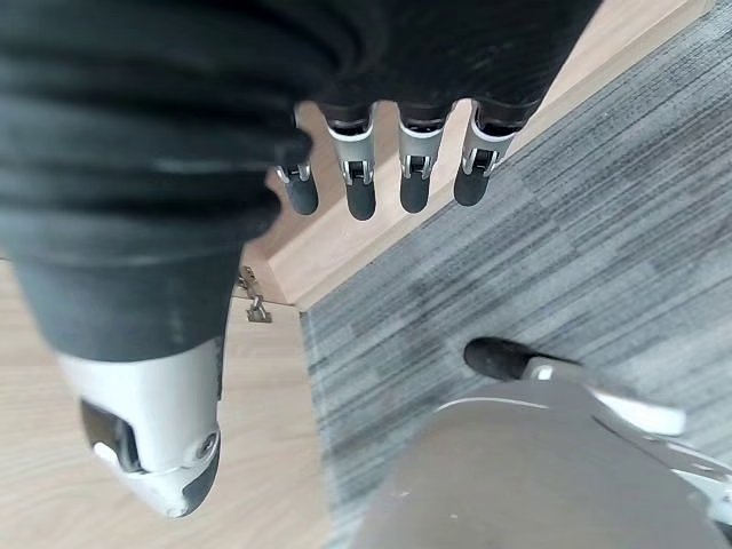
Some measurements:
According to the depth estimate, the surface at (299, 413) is 62 centimetres from the camera.
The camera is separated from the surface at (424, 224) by 66 centimetres.
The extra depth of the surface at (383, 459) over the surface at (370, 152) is 50 centimetres.
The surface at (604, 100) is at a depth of 56 centimetres.
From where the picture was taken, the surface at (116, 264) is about 5 centimetres away.
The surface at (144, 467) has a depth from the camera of 7 centimetres.
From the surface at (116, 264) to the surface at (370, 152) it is 12 centimetres.
